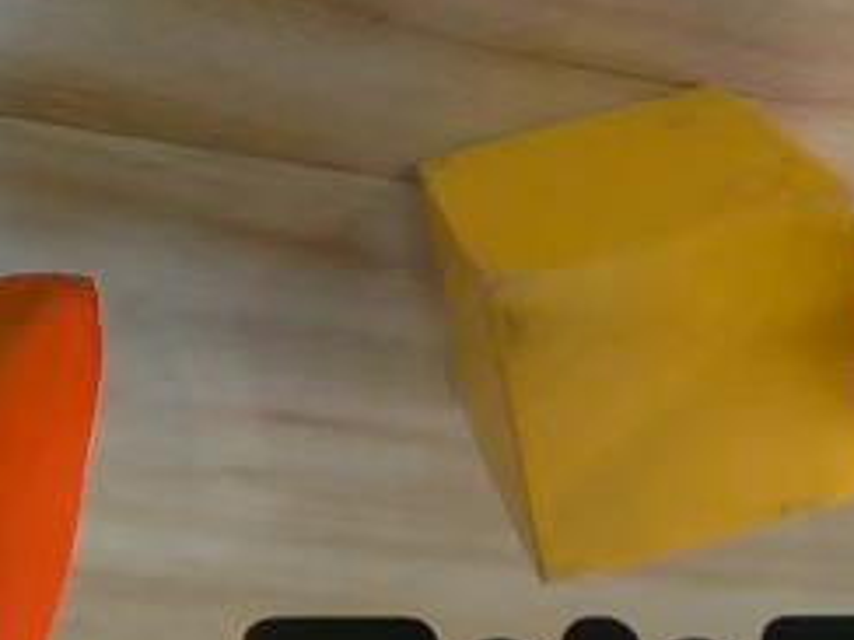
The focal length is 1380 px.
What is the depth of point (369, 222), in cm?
17.2
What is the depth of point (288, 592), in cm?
19.2
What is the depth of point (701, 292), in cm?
13.9
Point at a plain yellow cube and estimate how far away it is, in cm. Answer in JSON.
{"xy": [649, 267], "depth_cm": 13.7}
